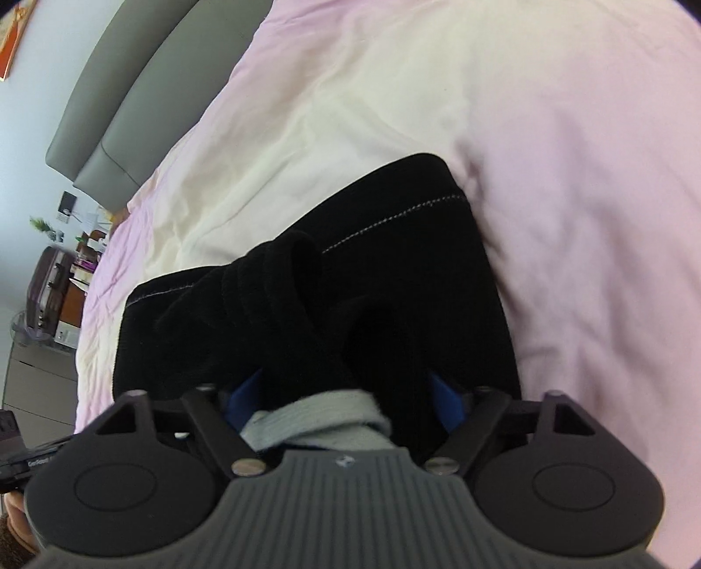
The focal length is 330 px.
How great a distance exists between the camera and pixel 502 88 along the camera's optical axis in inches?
6.02

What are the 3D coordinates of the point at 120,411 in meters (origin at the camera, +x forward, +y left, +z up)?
(0.069, 0.063, -0.032)

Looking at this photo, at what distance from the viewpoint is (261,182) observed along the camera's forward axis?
11.39 inches

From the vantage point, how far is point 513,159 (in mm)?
142

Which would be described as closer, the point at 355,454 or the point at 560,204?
the point at 355,454

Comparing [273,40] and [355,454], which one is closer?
[355,454]

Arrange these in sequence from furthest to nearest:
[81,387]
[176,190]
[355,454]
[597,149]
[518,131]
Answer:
[81,387]
[176,190]
[518,131]
[597,149]
[355,454]

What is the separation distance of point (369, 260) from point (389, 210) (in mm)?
30

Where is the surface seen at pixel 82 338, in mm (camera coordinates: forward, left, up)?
(705, 771, -130)

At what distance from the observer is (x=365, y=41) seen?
25.3cm

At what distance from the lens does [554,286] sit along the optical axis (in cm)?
11.7

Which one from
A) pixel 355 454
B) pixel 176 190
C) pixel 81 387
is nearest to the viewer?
pixel 355 454

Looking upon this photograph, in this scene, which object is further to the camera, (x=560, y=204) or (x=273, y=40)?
(x=273, y=40)

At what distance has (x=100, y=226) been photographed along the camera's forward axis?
1232mm

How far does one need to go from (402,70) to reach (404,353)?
0.720 ft

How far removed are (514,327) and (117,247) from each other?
0.93m

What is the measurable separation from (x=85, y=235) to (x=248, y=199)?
169.7 centimetres

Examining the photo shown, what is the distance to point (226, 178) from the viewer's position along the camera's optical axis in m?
0.33

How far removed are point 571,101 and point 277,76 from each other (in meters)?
0.28

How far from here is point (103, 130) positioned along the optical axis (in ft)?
2.54

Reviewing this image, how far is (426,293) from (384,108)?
0.15 m

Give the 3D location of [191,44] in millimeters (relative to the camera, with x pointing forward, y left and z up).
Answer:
(581, 404, 635)

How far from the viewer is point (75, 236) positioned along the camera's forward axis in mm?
1328
